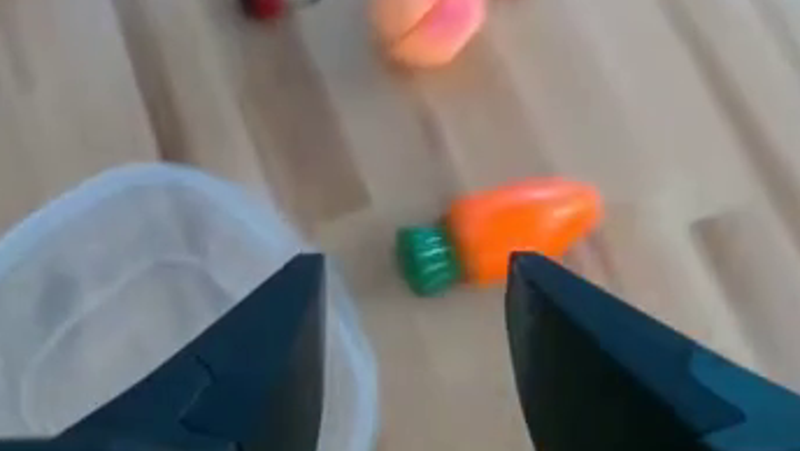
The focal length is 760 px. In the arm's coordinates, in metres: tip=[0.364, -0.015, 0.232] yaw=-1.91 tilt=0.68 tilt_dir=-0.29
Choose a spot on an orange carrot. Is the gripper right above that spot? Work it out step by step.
Orange carrot: at (505, 228)
Where the gripper would land: (396, 370)
Gap right in the image ≈ 0.046 m
Gap up in the image ≈ 0.058 m
Image right, in the arm's axes = (cos(yaw), sin(yaw)) = (cos(-1.91), sin(-1.91)) = (-0.333, -0.943)
Image up, in the arm's axes = (-sin(yaw), cos(yaw)) = (0.943, -0.333)
Move = gap right × image right + gap up × image up = 0.046 × (-0.333, -0.943) + 0.058 × (0.943, -0.333) = (0.039, -0.063) m
New position = tip + move = (0.364, -0.015) + (0.039, -0.063) = (0.403, -0.078) m
Distance to move = √(0.039² + (-0.063)²) = 0.074 m
Lined up (within 0.02 m)? 0.074 ≥ 0.02, so no
